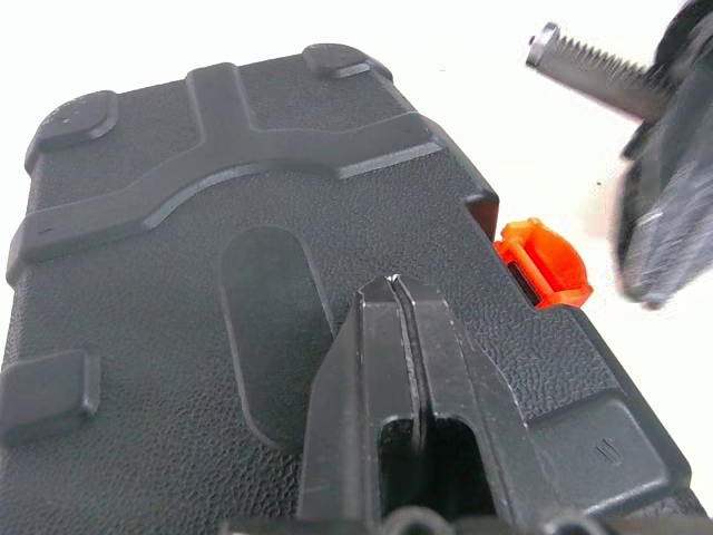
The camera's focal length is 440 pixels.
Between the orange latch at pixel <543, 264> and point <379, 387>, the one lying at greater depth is the orange latch at pixel <543, 264>.
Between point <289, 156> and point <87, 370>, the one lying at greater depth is point <289, 156>.
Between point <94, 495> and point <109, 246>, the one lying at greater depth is point <109, 246>.
